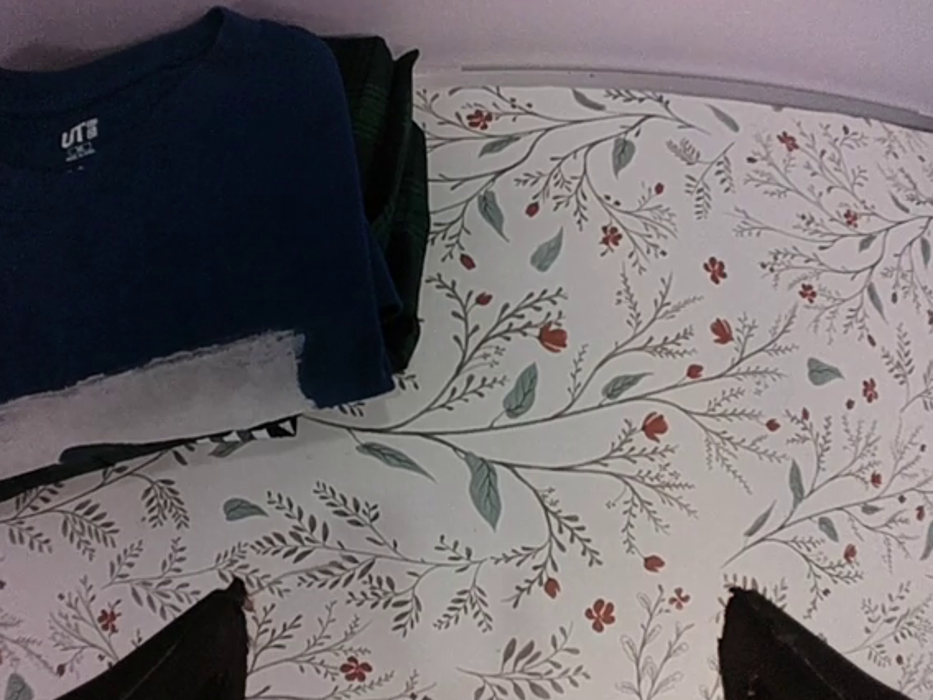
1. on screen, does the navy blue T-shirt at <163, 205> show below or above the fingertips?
above
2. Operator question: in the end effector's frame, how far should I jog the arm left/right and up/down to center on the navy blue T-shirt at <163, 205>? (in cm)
left 13.0 centimetres, up 5.3 centimetres
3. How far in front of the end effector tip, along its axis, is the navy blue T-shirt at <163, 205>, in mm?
approximately 140 millimetres
